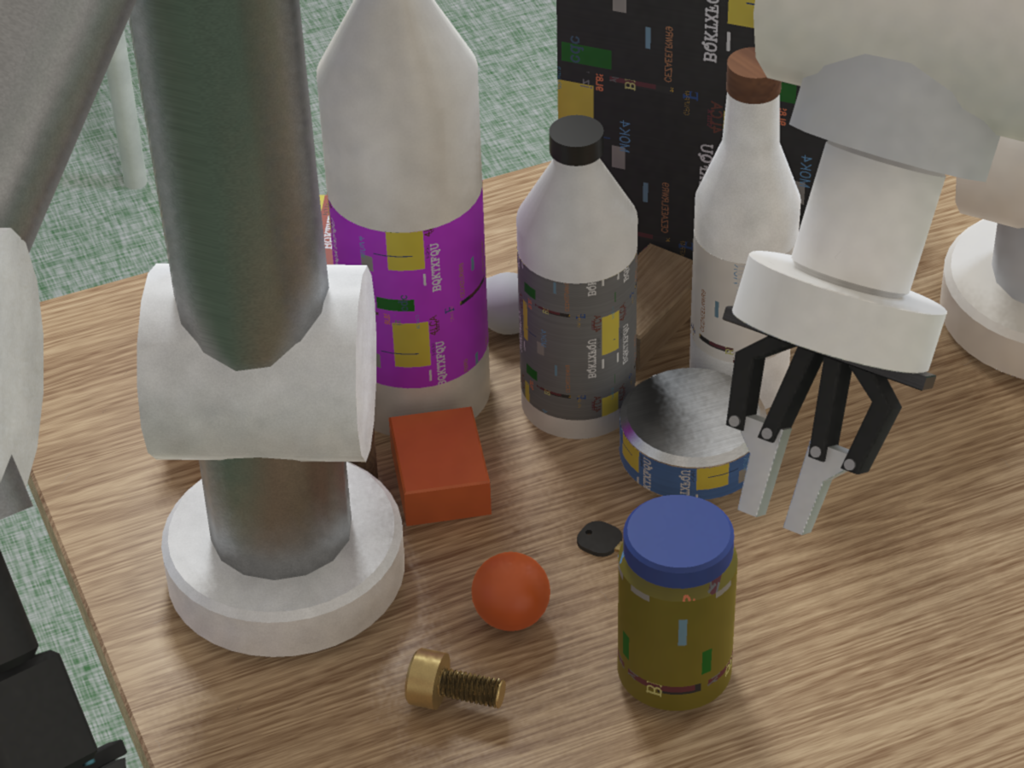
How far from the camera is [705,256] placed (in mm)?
1388

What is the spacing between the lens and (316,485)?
127.7 cm

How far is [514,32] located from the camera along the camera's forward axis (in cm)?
317.2

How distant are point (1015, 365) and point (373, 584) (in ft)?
1.388

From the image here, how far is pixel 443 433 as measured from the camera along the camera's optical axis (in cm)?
140.5

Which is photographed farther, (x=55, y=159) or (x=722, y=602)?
(x=722, y=602)

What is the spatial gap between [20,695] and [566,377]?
58.5 centimetres

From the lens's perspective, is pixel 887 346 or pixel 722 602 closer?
pixel 887 346

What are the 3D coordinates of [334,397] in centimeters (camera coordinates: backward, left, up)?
(-120.9, 8.8, -0.7)

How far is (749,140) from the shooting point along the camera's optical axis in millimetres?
1337

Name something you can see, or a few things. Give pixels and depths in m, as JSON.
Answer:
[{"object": "can", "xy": [683, 435], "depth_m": 1.387}, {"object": "ball", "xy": [510, 591], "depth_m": 1.296}]

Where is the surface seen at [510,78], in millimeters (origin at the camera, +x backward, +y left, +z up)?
(-3094, 2, 390)

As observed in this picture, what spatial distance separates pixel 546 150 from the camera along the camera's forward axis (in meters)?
2.975

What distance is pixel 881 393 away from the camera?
0.962 metres

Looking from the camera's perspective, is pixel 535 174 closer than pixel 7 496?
No

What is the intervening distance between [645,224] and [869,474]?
8.99 inches

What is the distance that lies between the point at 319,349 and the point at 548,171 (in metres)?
0.210

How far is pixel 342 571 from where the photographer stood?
1.313m
